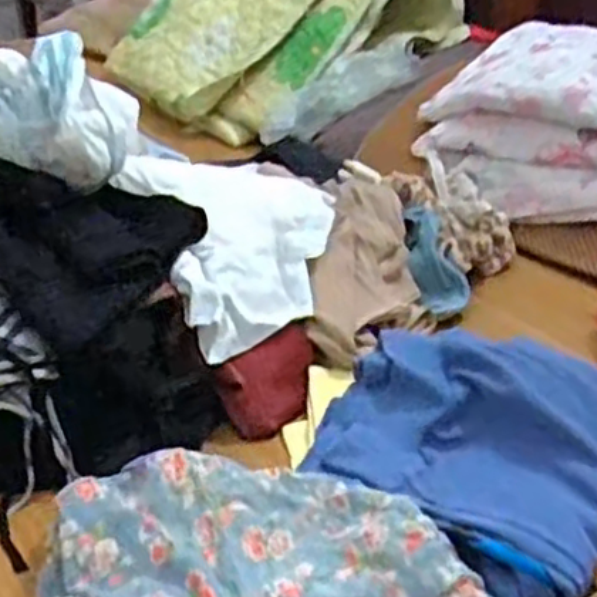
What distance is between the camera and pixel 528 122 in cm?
103.7

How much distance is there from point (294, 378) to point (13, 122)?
1.033 feet

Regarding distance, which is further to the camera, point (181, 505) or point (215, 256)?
point (215, 256)

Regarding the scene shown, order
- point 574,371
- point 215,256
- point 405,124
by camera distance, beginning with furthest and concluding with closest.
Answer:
point 405,124
point 215,256
point 574,371

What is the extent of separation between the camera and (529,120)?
1037mm

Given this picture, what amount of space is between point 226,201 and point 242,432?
0.226 meters

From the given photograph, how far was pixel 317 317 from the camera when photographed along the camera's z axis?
2.676 feet

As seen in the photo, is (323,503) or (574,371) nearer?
(323,503)

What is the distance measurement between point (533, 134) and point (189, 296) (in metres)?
0.511

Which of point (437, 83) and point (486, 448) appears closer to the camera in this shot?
point (486, 448)

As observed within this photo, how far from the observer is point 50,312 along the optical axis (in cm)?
68.8

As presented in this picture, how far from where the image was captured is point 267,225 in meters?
0.839

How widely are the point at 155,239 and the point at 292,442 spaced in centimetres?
20.5

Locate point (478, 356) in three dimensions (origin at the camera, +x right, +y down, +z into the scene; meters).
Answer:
(0.138, 0.044, 0.680)

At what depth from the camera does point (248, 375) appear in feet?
2.476

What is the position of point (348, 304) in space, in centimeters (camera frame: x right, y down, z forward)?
(4.7, 0.6, 83.6)

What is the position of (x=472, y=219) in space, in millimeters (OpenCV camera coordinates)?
(198, -90, 1011)

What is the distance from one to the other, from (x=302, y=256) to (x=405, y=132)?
0.451m

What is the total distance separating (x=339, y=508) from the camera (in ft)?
1.981

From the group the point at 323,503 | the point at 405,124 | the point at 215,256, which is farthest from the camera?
the point at 405,124

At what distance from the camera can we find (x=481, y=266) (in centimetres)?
99.8

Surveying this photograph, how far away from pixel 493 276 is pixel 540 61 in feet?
0.941

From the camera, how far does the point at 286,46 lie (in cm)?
141.4
